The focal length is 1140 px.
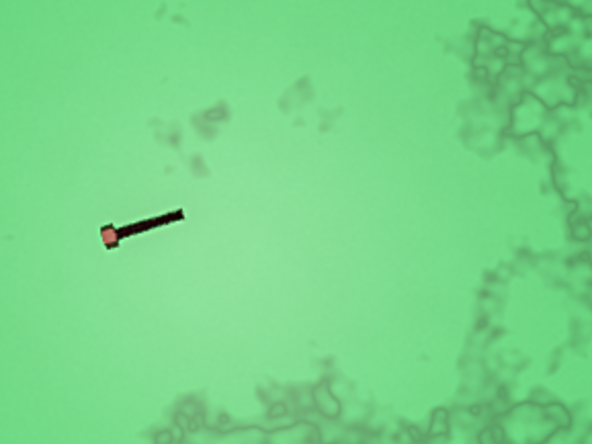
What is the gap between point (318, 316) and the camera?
33.6cm

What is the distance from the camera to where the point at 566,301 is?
33.9 centimetres

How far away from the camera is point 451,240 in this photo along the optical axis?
1.109 feet

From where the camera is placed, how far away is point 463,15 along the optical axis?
1.118 feet

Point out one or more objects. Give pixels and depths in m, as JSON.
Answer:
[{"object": "bolt", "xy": [138, 228], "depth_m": 0.330}]

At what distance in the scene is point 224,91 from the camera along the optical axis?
337 mm
